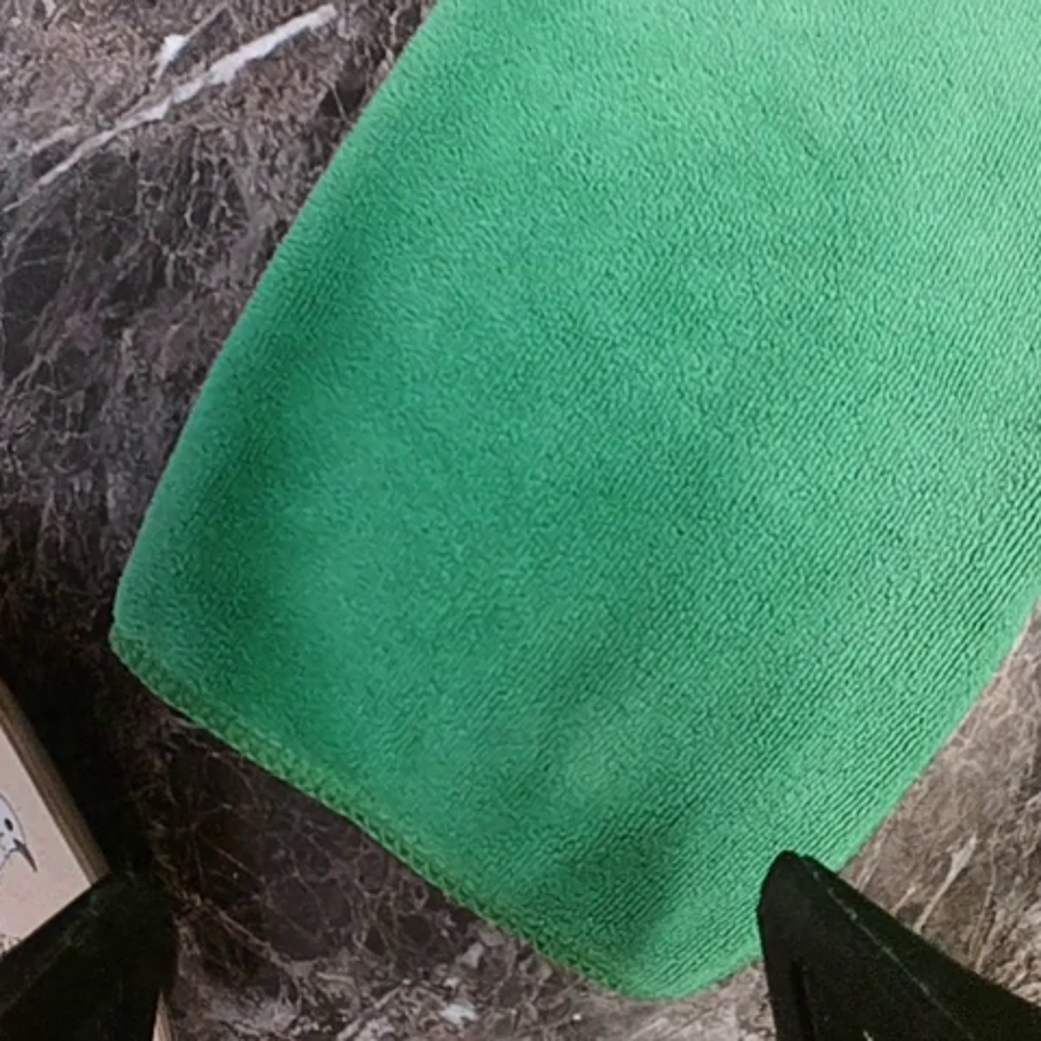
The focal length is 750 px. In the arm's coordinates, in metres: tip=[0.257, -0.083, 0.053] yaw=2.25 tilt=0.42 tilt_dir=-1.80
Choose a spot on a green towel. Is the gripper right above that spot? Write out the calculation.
Green towel: at (673, 395)
Going straight down, the gripper lands at: (515, 804)
Error right in the image ≈ 0.027 m
Error up in the image ≈ 0.071 m
Image right, in the arm's axes = (cos(yaw), sin(yaw)) = (cos(2.25), sin(2.25)) = (-0.628, 0.778)
Image up, in the arm's axes = (-sin(yaw), cos(yaw)) = (-0.778, -0.628)
Move = error right * image right + error up * image up = 0.027 * (-0.628, 0.778) + 0.071 * (-0.778, -0.628) = (-0.072, -0.024) m
New position = tip + move = (0.257, -0.083) + (-0.072, -0.024) = (0.185, -0.107) m
Distance to move = sqrt((-0.072)^2 + (-0.024)^2) = 0.076 m
Lined up (within 0.02 m)? 0.076 >= 0.02, so no
